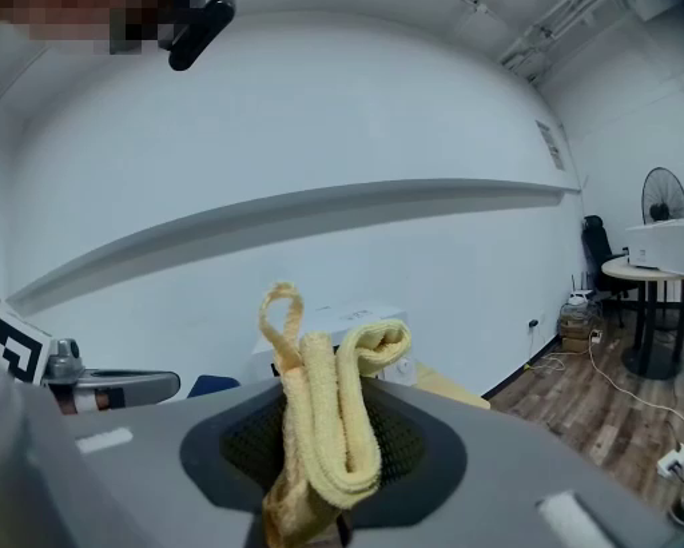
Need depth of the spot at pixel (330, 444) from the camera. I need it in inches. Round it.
3 in
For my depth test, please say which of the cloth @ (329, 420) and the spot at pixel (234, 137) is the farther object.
the spot at pixel (234, 137)
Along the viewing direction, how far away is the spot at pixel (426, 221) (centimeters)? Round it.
108 cm
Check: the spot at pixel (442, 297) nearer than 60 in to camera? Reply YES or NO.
YES
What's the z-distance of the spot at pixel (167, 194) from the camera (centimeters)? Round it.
64 cm
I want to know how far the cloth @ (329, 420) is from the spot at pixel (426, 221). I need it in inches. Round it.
46 in
